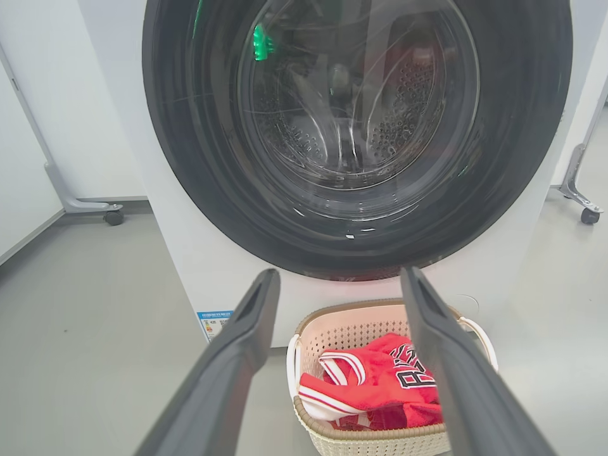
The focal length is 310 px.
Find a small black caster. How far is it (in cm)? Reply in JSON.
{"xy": [589, 217], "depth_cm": 99.4}
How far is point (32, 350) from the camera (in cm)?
60.0
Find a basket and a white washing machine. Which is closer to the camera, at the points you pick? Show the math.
Basket: at (339, 328), depth: about 53.0 cm
White washing machine: at (339, 122), depth: about 42.9 cm
Depths: 42.9 < 53.0
Closer: white washing machine
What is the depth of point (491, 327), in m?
0.597
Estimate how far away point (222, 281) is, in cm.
49.6
